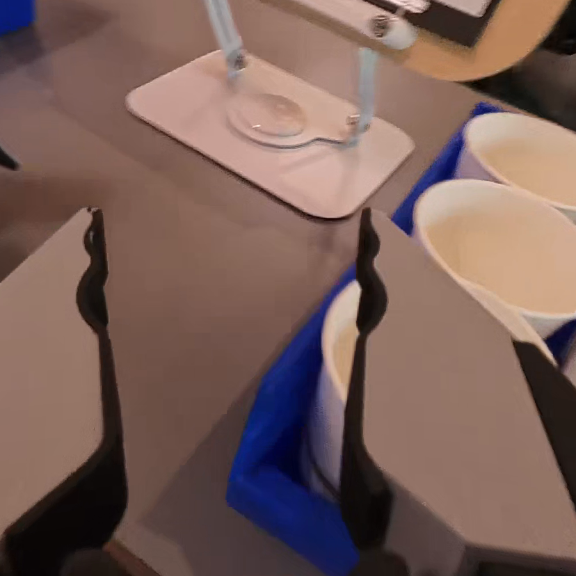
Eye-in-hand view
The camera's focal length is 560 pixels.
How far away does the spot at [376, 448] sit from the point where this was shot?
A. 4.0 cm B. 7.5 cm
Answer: B. 7.5 cm
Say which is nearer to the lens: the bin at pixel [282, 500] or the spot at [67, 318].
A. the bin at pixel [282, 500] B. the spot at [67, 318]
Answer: B. the spot at [67, 318]
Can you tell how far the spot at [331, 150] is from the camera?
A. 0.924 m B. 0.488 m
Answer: B. 0.488 m
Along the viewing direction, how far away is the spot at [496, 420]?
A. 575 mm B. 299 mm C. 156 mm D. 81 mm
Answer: D. 81 mm
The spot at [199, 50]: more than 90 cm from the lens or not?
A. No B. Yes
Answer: A. No
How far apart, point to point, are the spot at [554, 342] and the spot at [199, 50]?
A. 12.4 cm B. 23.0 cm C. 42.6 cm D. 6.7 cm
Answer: C. 42.6 cm
